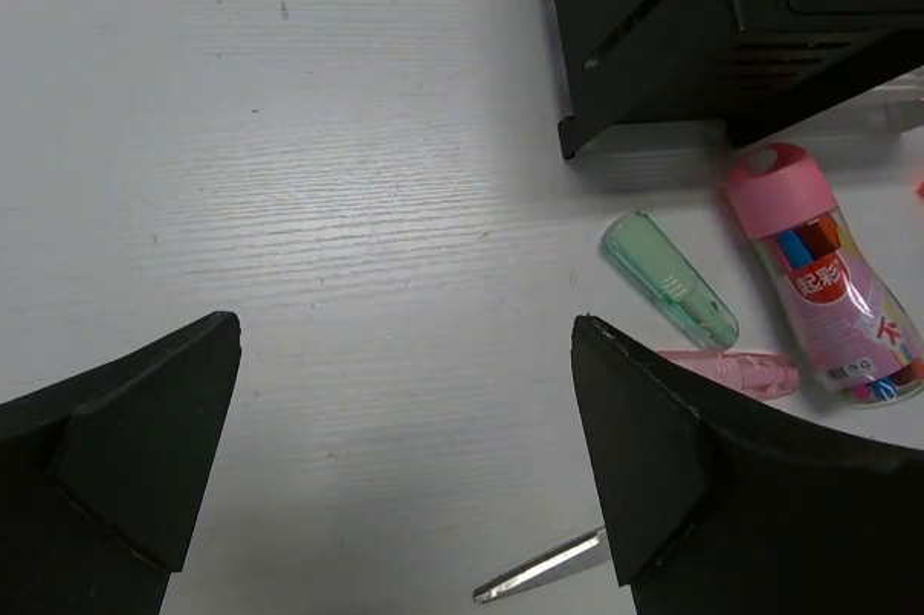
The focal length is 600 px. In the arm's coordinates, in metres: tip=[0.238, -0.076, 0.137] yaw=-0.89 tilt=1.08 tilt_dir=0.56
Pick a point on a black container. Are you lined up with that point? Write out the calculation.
Black container: pixel (752, 6)
Going straight down, the gripper lands at: (353, 346)
Offset right in the picture ≈ 0.106 m
Offset up in the picture ≈ 0.099 m
Picture right, in the arm's axes = (cos(yaw), sin(yaw)) = (cos(-0.89), sin(-0.89)) = (0.629, -0.777)
Picture up, in the arm's axes = (-sin(yaw), cos(yaw)) = (0.777, 0.629)
Move = offset right × picture right + offset up × picture up = 0.106 × (0.629, -0.777) + 0.099 × (0.777, 0.629) = (0.144, -0.020) m
Target = tip + move = (0.238, -0.076) + (0.144, -0.020) = (0.382, -0.096) m
Distance to move = √(0.144² + (-0.020)²) = 0.145 m
Lined up (within 0.02 m)? 0.145 ≥ 0.02, so no
